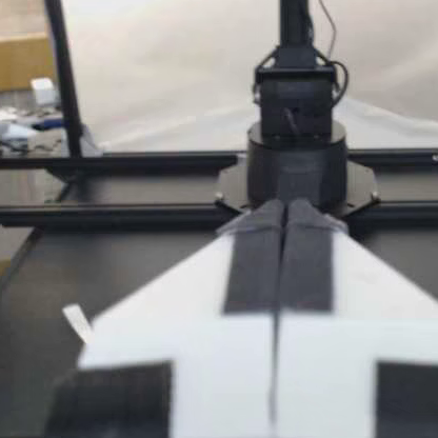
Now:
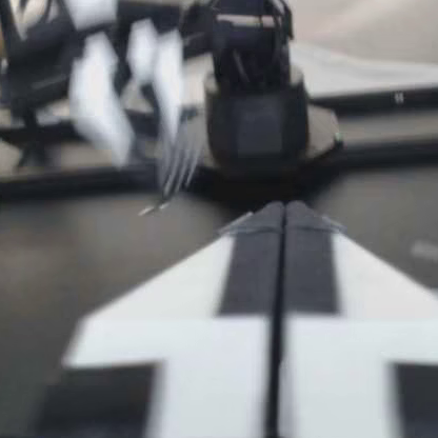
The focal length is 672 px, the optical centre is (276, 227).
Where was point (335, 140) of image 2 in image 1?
[372, 197]
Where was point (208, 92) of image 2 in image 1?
[252, 142]
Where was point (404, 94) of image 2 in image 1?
out of view
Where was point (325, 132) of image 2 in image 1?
[363, 188]
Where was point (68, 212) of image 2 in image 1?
[107, 247]
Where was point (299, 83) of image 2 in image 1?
[341, 140]
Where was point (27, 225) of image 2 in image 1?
[66, 258]
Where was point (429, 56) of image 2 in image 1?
out of view
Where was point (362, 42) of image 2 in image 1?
[403, 100]
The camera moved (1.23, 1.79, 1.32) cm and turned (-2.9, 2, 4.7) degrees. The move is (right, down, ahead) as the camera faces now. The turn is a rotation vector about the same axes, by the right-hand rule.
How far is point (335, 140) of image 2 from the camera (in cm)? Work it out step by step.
Same point in image 1: (372, 197)
Lens distortion: small
With the camera's turn undone = (372, 197) rotated by (2.9, -2, -4.7) degrees = (344, 156)
Disparity in y = 156 − 140 = 16 px
Pixels from centre = 156 − 227 = -71 px
Depth = (focal length × move down − pixels from centre × move ahead) ÷ disparity = (672 × 1.79 − (-71) × 1.32) ÷ 16 = (1202.88 − (-93.72)) ÷ 16 = 1296.6 ÷ 16 = 81.0 cm
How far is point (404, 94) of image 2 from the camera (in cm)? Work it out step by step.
Same point in image 1: out of view, so can't triangulate
Depth ≈ 93.8 cm
